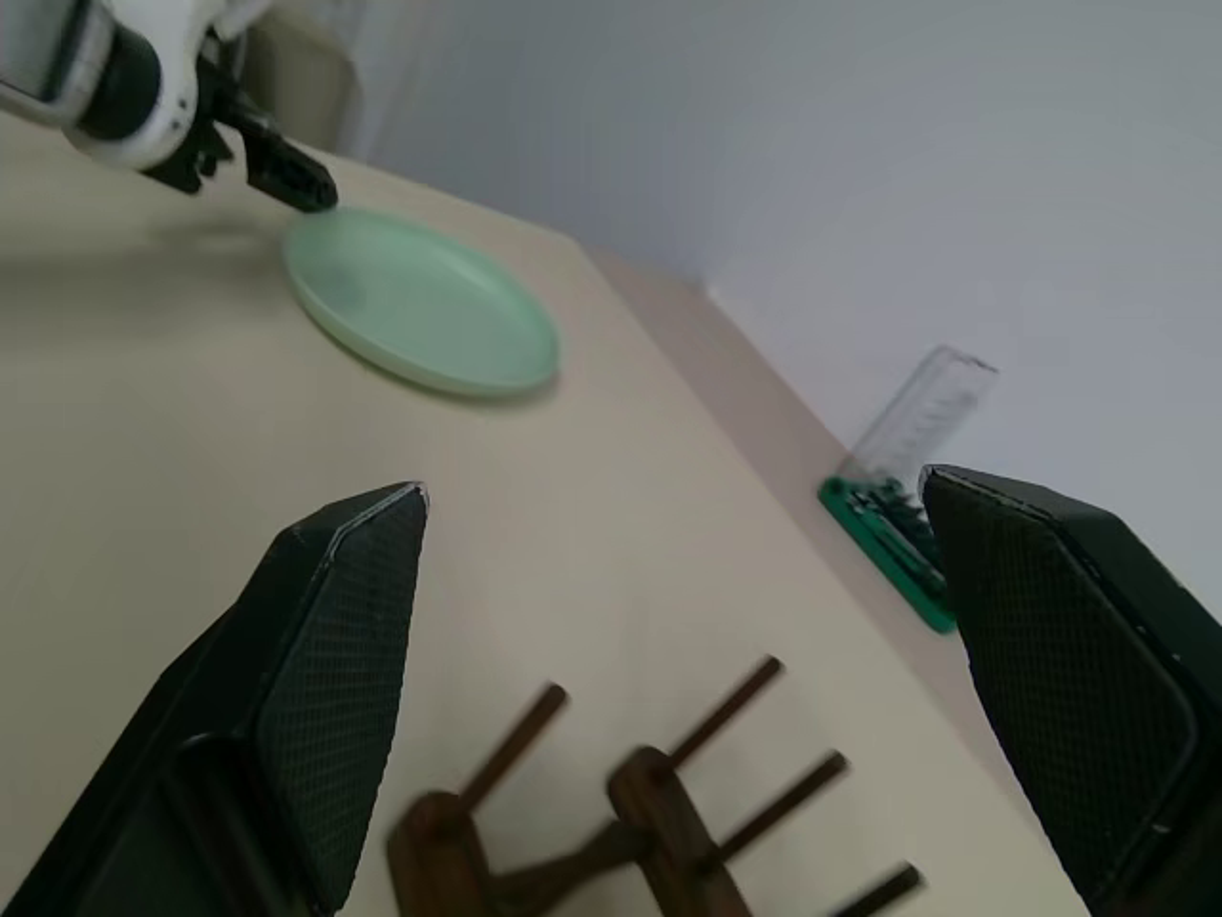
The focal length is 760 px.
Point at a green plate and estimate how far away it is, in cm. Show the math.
Location: (426, 306)
Endpoints: (287, 238), (555, 372)
Apparent size = sqrt((555 - 287)**2 + (372 - 238)**2) = 300 px
True size ~ 19.3 cm
Depth = focal length * true size / apparent size = 760 * 19.3 / 300 = 48.9 cm
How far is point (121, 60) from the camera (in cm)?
29.3
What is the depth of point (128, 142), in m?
0.311
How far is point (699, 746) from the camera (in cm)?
29.8
